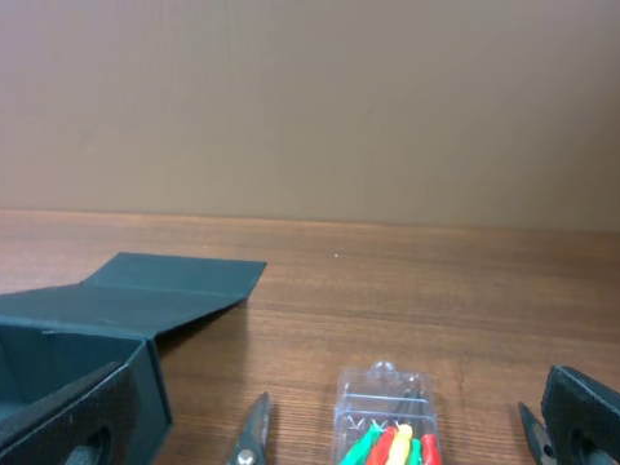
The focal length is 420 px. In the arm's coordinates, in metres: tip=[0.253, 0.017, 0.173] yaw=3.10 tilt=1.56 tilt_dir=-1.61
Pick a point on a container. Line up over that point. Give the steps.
Container: at (49, 342)
Going straight down, the gripper lands: below the image
Gap right in the image ≈ -0.203 m
Gap up in the image ≈ 0.155 m
Image right, in the arm's axes = (cos(yaw), sin(yaw)) = (cos(3.10), sin(3.10)) = (-0.999, 0.042)
Image up, in the arm's axes = (-sin(yaw), cos(yaw)) = (-0.042, -0.999)
Move = gap right · image right + gap up · image up = -0.203 · (-0.999, 0.042) + 0.155 · (-0.042, -0.999) = (0.196, -0.163) m
New position = tip + move = (0.253, 0.017) + (0.196, -0.163) = (0.449, -0.146) m
Distance to move = √(0.196² + (-0.163)²) = 0.255 m
Lined up to begin with (within 0.02 m)? 0.255 ≥ 0.02, so no
